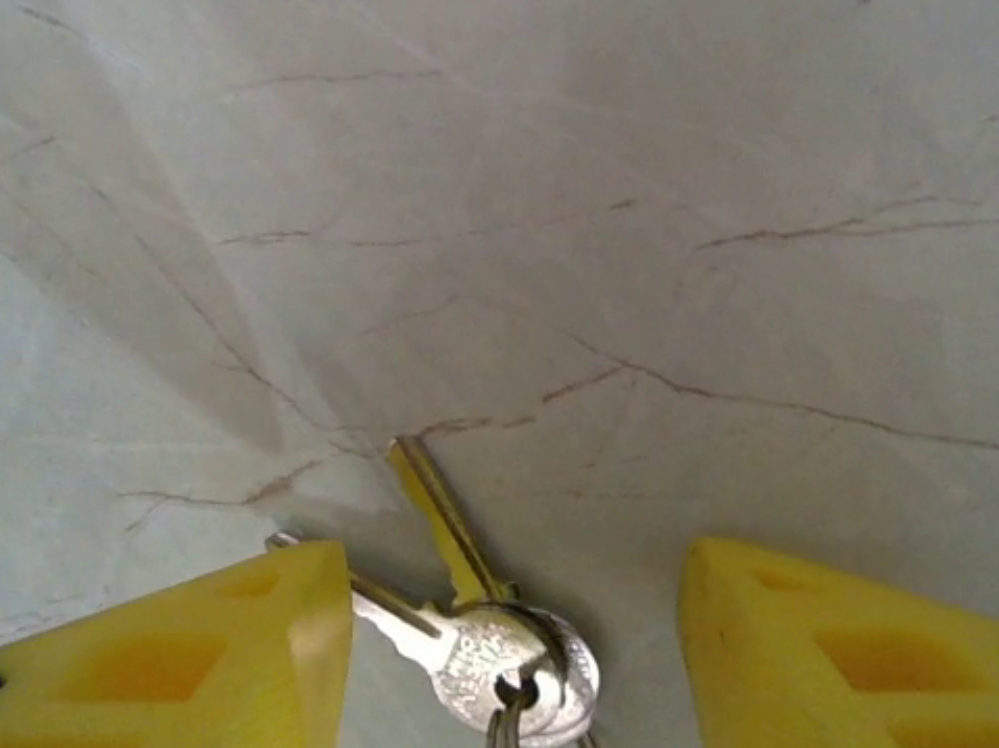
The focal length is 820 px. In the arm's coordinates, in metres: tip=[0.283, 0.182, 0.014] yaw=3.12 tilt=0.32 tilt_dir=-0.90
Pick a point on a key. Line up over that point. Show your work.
Key: at (470, 632)
Where the gripper would land: (521, 562)
Gap right in the picture ~ -0.005 m
Gap up in the picture ~ -0.007 m
Picture right, in the arm's axes = (cos(yaw), sin(yaw)) = (cos(3.12), sin(3.12)) = (-1.000, 0.022)
Picture up, in the arm's axes = (-sin(yaw), cos(yaw)) = (-0.022, -1.000)
Move = gap right * picture right + gap up * picture up = -0.005 * (-1.000, 0.022) + (-0.007) * (-0.022, -1.000) = (0.005, 0.007) m
Target = tip + move = (0.283, 0.182) + (0.005, 0.007) = (0.288, 0.189) m
Length of the move = sqrt(0.005**2 + 0.007**2) = 0.009 m
Lined up already (within 0.02 m)? 0.009 < 0.02, so yes
